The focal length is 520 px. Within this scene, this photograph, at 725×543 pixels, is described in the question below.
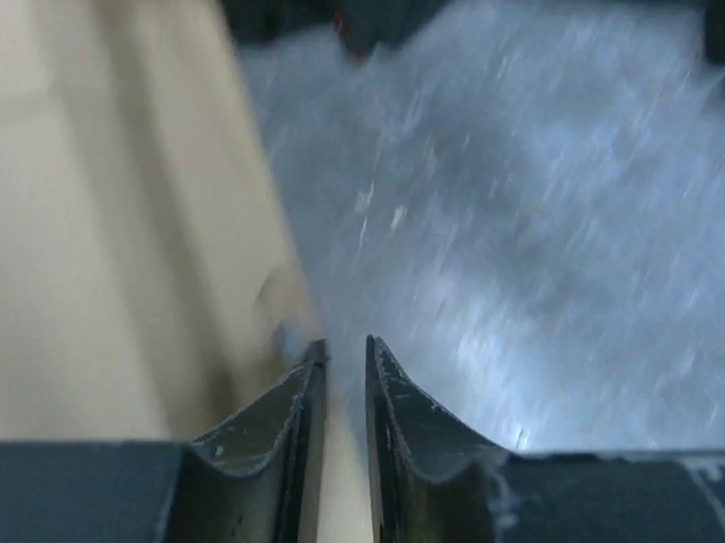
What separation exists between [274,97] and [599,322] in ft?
0.838

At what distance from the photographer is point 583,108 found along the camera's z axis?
13.49 inches

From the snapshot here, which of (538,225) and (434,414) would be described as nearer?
(434,414)

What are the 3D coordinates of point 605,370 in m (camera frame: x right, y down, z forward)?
(0.161, 0.066, 0.345)

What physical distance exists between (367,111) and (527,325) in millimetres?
172

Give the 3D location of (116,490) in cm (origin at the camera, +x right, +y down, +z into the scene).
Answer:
(-1.5, 1.3, 3.1)

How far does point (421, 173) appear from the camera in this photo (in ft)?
1.101

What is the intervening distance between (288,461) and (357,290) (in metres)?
0.265

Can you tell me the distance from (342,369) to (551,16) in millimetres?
264

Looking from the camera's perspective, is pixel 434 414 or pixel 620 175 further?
pixel 620 175

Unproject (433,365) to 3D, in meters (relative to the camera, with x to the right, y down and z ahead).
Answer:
(0.045, 0.061, 0.337)

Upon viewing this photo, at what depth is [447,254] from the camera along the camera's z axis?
337 mm

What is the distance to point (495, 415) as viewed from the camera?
340 millimetres

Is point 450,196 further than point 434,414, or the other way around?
point 450,196

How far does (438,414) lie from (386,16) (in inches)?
5.80

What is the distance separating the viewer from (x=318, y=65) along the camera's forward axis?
330mm

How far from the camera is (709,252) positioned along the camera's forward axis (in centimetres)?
34.9

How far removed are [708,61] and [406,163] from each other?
0.695ft

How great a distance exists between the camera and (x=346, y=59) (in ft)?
1.087

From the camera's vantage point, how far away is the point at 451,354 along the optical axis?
0.338 meters

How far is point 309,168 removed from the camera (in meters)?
0.330
